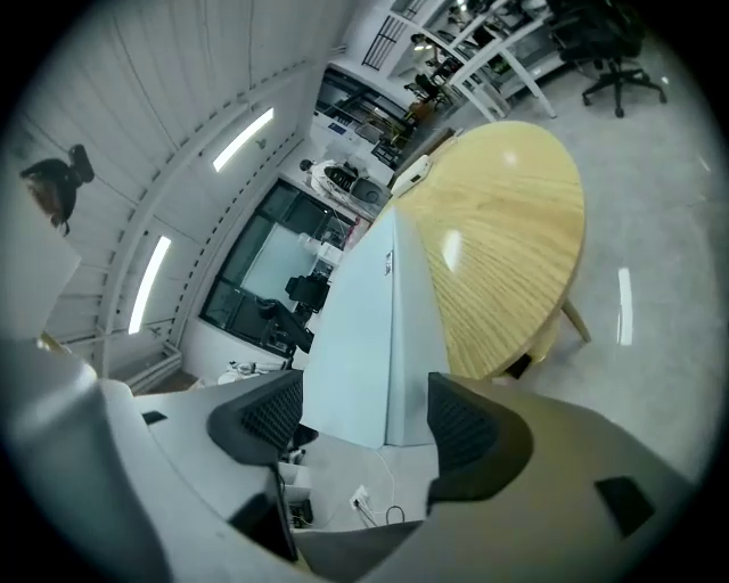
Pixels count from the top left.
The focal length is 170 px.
1. Which of the spot at pixel 297,190 and the spot at pixel 357,187 is at the greater distance from the camera?
[1] the spot at pixel 297,190 [2] the spot at pixel 357,187
[1] the spot at pixel 297,190
2. Estimate the distance from the camera to the spot at pixel 314,286.
[1] 5.64 m [2] 3.72 m
[2] 3.72 m
3. Calculate the distance from the spot at pixel 314,286 to the spot at pixel 297,280.
[1] 0.41 m [2] 0.63 m
[1] 0.41 m
4. For this image, determine the depth of the spot at pixel 297,280.
[1] 3.70 m [2] 6.25 m [3] 10.54 m
[1] 3.70 m
5. Does the spot at pixel 257,164 or the spot at pixel 342,186 sit farther from the camera?
[1] the spot at pixel 257,164 [2] the spot at pixel 342,186
[1] the spot at pixel 257,164
6. In the actual world, the spot at pixel 342,186 is how far from the spot at pixel 257,164?
[1] 12.70 m [2] 5.80 m [3] 2.65 m
[3] 2.65 m
7. Estimate the real-world distance between the spot at pixel 362,187 and the spot at pixel 297,190.
[1] 2.68 m [2] 5.18 m [3] 1.38 m
[1] 2.68 m
8. What's the range from the camera to the spot at pixel 362,187?
[1] 1.26 m [2] 2.46 m
[2] 2.46 m
